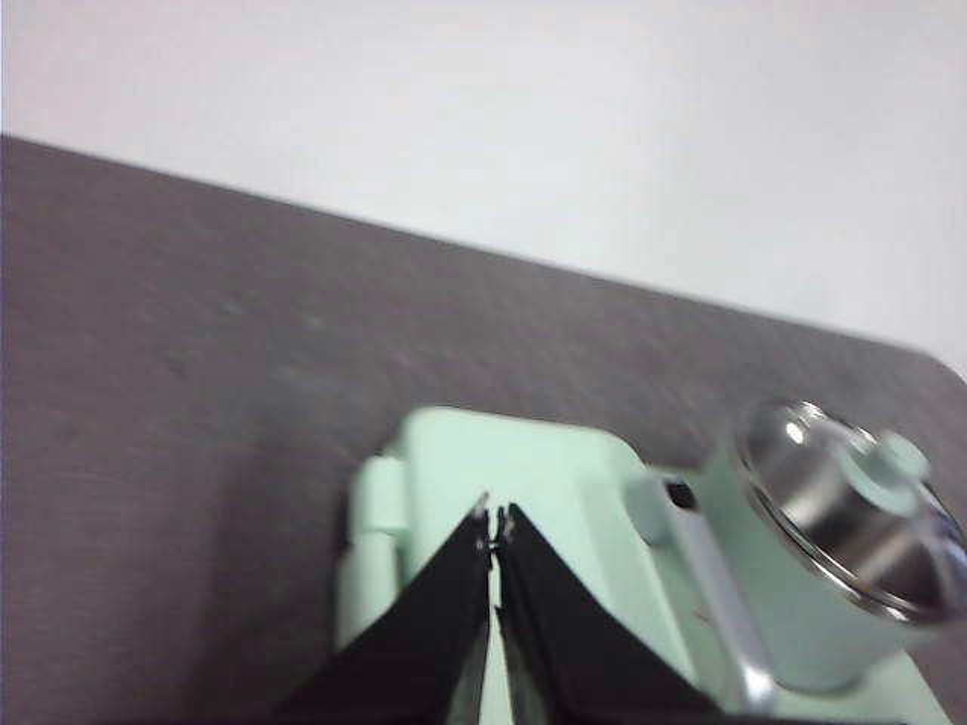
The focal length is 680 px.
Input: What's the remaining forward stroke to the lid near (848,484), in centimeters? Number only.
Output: 24.3
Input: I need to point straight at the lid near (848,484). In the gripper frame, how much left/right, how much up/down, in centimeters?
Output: right 20.2 / down 13.3
